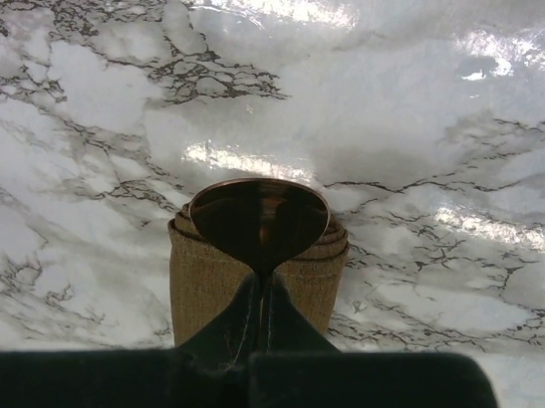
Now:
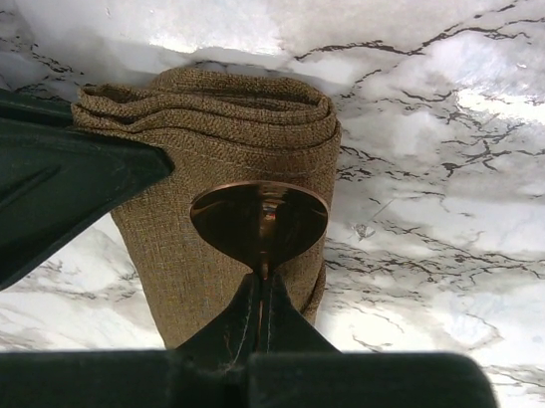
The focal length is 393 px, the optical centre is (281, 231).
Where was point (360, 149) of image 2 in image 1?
[360, 247]
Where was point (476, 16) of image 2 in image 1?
[434, 176]
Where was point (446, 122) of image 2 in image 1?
[417, 235]
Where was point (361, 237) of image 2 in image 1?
[356, 310]
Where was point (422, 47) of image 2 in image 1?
[403, 189]
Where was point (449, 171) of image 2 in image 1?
[419, 267]
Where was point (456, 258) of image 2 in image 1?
[425, 332]
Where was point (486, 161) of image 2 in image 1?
[443, 262]
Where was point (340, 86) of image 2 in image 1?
[350, 205]
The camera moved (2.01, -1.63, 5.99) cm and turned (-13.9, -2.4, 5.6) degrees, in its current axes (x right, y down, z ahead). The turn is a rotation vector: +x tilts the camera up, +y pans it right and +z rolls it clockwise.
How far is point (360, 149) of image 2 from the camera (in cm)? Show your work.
Match in image 1: (360, 247)
Lens distortion: small
Corrected for the turn = (360, 247) rotated by (13.9, 2.4, -5.6) degrees = (376, 141)
Disparity in x = 376 - 360 = 16 px
Pixels from centre = 376 - 281 = 95 px
Depth = (focal length · move right - pixels from centre · move ahead) / disparity = (393 · 2.01 - 95 · 5.99) / 16 = (789.93 - 569.05) / 16 = 220.88 / 16 = 13.8 cm
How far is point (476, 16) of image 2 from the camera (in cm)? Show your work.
Match in image 1: (434, 176)
Lens distortion: small
Corrected for the turn = (434, 176) rotated by (13.9, 2.4, -5.6) degrees = (454, 54)
Disparity in y = 54 - 16 = 38 px
Pixels from centre = 54 - 231 = -177 px
Depth = (focal length · move down - pixels from centre · move ahead) / disparity = (393 · (-1.63) - (-177) · 5.99) / 38 = (-640.59 - (-1060.23)) / 38 = 419.64 / 38 = 11.0 cm
